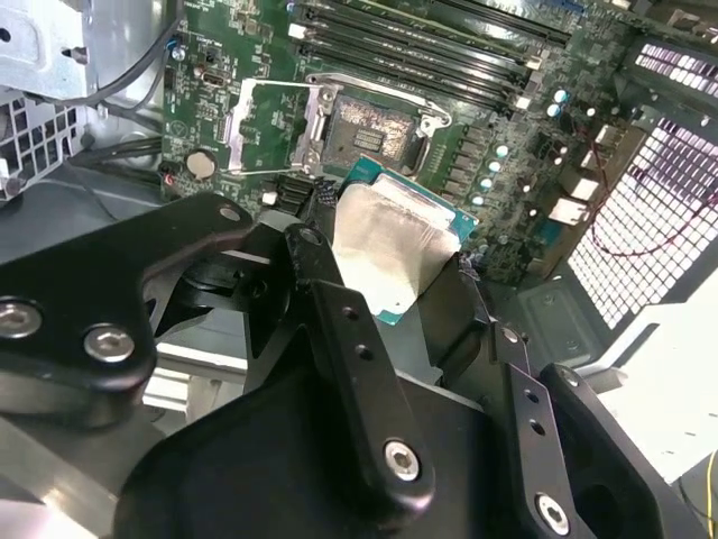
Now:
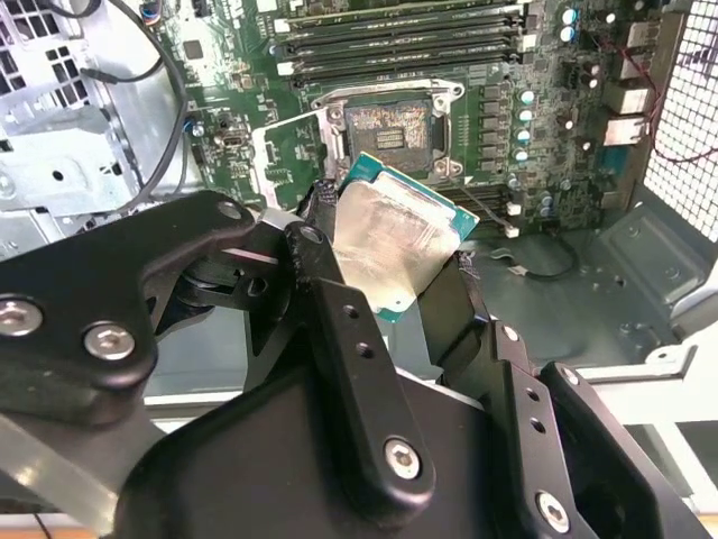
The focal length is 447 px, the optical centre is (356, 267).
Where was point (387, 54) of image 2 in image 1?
[396, 60]
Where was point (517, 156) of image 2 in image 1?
[474, 199]
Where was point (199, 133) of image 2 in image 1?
[179, 56]
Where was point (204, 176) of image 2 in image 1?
[167, 104]
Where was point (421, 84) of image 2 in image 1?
[416, 101]
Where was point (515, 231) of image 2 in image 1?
hidden
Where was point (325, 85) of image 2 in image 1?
[327, 64]
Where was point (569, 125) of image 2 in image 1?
[526, 188]
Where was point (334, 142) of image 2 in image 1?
[316, 122]
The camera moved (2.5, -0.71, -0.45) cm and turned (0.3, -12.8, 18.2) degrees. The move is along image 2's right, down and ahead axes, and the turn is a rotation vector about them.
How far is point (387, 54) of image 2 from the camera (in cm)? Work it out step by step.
Same point in image 1: (396, 60)
Lens distortion: small
Corrected for the turn = (396, 60) rotated by (-0.3, 12.8, -18.2) degrees = (429, 39)
Disparity in x = 429 - 387 = 42 px
Pixels from centre = 429 - 356 = 73 px
Depth = (focal length * move right - pixels from centre * move ahead) / disparity = (447 * 2.5 - 73 * (-0.45)) / 42 = (1117.5 - (-32.85)) / 42 = 1150.35 / 42 = 27.4 cm
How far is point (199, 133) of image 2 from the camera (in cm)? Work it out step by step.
Same point in image 1: (179, 56)
Lens distortion: small
Corrected for the turn = (179, 56) rotated by (-0.3, 12.8, -18.2) degrees = (234, 120)
Disparity in x = 234 - 199 = 35 px
Pixels from centre = 234 - 356 = -122 px
Depth = (focal length * move right - pixels from centre * move ahead) / disparity = (447 * 2.5 - (-122) * (-0.45)) / 35 = (1117.5 - 54.9) / 35 = 1062.6 / 35 = 30.4 cm
